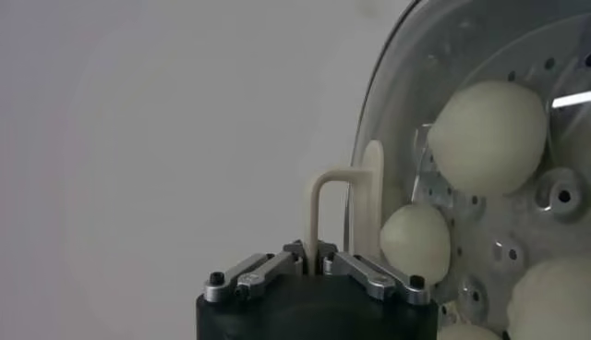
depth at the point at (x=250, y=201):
21.7 inches
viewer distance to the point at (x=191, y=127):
20.9 inches
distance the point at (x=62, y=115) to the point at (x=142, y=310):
14.5 inches
